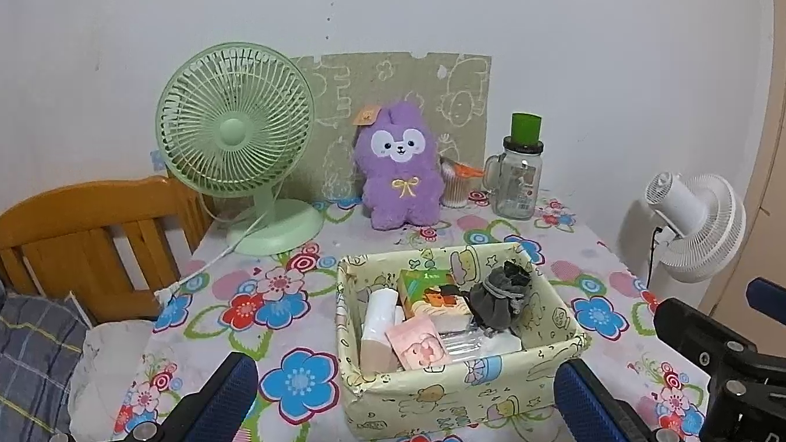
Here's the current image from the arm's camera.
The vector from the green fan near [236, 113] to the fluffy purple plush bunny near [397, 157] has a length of 27.4 cm.
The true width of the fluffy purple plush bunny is 12.5 cm.
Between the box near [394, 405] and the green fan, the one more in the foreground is the box.
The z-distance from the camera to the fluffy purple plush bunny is 56.9 cm.
